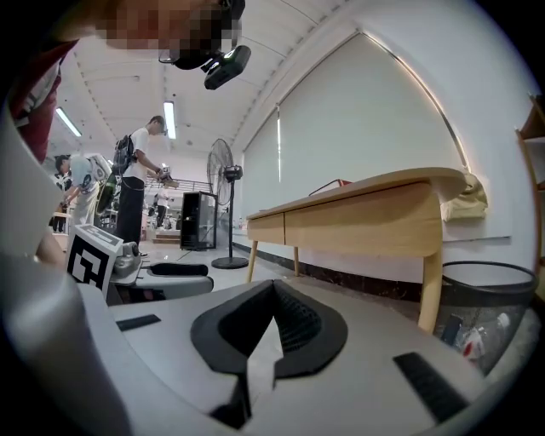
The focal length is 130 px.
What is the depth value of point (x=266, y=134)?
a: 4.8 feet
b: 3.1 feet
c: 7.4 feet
c
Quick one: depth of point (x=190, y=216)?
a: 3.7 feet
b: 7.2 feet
b
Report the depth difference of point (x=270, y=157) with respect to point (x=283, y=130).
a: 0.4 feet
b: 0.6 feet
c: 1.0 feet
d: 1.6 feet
c
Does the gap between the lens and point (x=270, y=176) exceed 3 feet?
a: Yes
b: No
a
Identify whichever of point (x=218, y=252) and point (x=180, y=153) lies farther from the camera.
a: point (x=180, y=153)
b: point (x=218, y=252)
a
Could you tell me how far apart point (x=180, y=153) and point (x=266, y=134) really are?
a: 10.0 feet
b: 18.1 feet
a
